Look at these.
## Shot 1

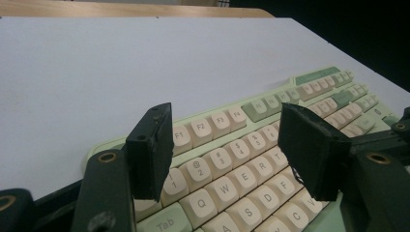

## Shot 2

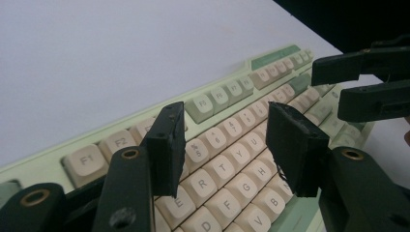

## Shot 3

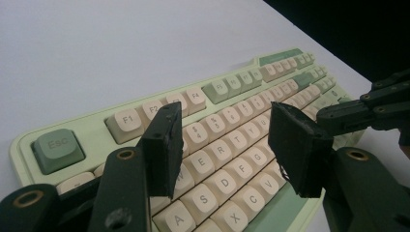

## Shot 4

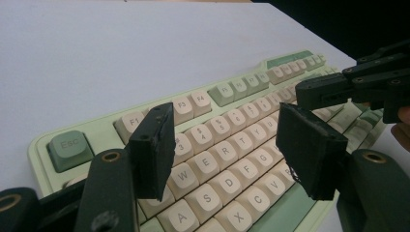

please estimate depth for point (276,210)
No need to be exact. 14cm
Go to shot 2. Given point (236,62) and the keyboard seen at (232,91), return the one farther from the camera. point (236,62)
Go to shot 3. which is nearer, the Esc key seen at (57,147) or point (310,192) point (310,192)
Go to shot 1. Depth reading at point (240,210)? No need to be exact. 13cm
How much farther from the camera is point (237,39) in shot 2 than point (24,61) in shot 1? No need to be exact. 12cm
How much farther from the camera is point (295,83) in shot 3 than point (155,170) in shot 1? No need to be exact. 17cm
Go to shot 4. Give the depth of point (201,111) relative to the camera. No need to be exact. 17cm
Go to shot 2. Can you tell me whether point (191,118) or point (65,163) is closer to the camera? point (65,163)
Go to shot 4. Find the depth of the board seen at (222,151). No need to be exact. 15cm
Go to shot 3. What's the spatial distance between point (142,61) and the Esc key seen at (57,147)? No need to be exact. 15cm
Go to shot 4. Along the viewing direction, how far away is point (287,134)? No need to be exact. 9cm
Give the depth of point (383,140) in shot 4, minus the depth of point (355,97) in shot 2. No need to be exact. 15cm
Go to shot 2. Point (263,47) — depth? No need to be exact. 34cm
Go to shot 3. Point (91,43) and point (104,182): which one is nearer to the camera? point (104,182)
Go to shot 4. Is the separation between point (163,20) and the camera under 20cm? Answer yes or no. no
